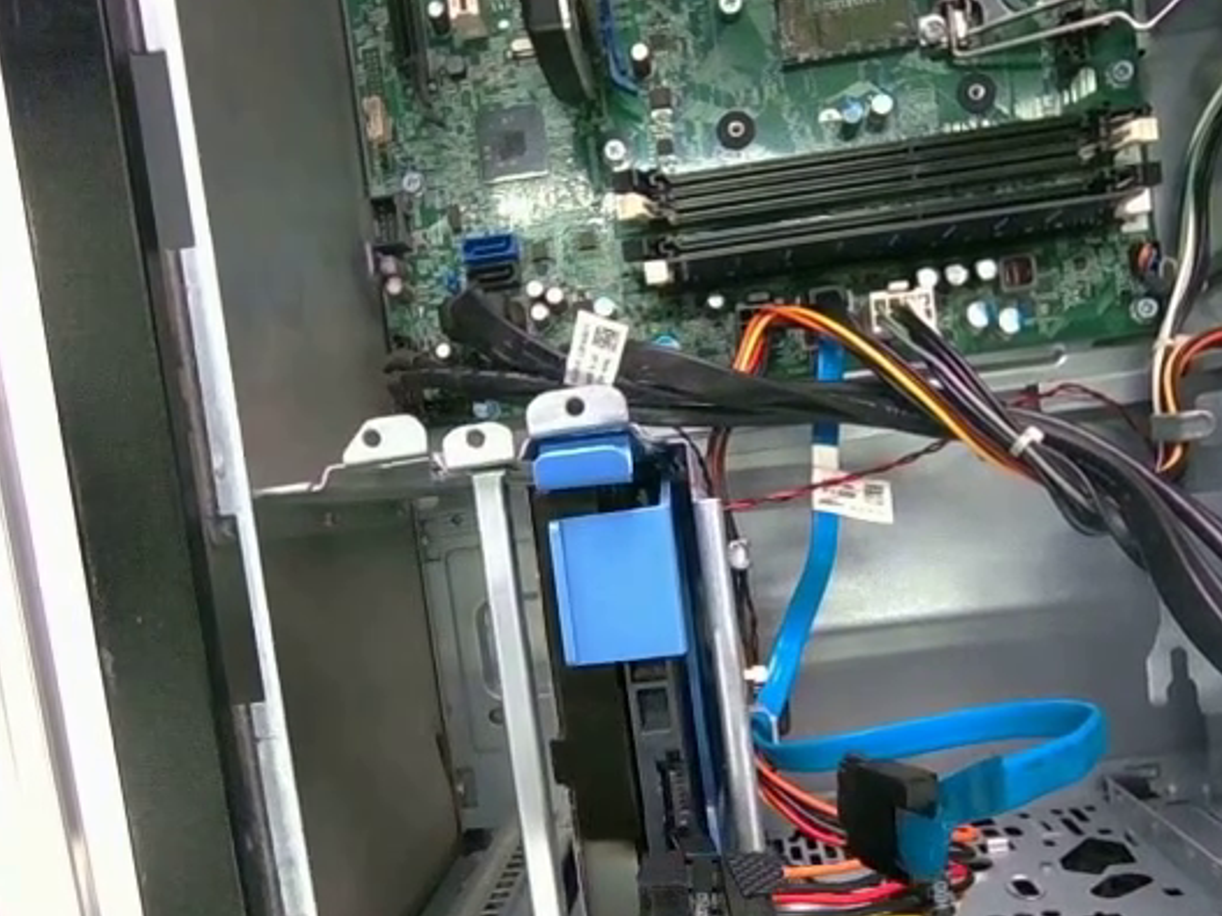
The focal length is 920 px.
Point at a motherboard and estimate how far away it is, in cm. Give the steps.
Pixel: (664, 154)
Opposite edges: (365, 166), (1155, 166)
Size in the image = 1155 - 365 = 790 px
Real size ≈ 24.2 cm
Depth = focal length * real size / size in the image = 920 * 24.2 / 790 = 28.2 cm
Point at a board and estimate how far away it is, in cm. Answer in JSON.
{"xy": [490, 158], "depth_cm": 29.5}
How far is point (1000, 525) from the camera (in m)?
0.309
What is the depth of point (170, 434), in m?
0.147
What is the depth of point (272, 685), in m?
0.154
